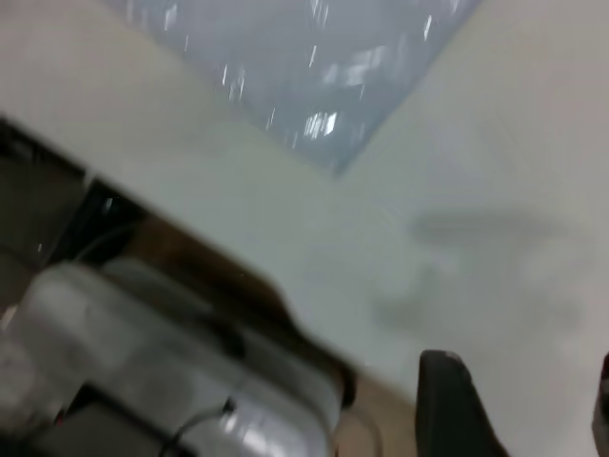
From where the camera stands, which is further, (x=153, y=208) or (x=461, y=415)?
(x=153, y=208)

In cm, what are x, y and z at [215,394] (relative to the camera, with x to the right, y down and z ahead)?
(-11.5, 22.1, 79.5)

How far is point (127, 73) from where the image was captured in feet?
1.79

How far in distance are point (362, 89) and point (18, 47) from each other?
334mm

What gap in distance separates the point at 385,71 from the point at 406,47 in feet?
0.09

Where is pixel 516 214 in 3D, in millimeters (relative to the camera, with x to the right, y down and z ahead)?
(181, -16, 488)

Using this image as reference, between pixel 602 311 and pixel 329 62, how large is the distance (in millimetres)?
310

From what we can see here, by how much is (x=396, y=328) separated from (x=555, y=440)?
0.517 ft

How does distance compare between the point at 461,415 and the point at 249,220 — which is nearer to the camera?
the point at 461,415

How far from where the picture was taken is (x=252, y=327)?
3.643ft

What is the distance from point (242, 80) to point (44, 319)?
490mm

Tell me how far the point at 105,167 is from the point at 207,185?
102 mm

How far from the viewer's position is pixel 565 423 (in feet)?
1.59

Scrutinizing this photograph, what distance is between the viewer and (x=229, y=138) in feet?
1.74

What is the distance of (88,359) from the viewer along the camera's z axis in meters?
0.80

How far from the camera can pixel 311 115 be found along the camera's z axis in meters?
0.52

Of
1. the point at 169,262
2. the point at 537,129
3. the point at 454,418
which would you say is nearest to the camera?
the point at 454,418

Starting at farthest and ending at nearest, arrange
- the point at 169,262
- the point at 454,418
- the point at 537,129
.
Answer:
the point at 169,262, the point at 537,129, the point at 454,418

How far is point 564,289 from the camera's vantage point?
19.00 inches

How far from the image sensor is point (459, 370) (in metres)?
0.11

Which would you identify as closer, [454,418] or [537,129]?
[454,418]

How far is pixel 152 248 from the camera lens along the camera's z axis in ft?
4.27

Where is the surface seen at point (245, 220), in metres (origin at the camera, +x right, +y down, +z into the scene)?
(-0.049, -0.012, 0.527)
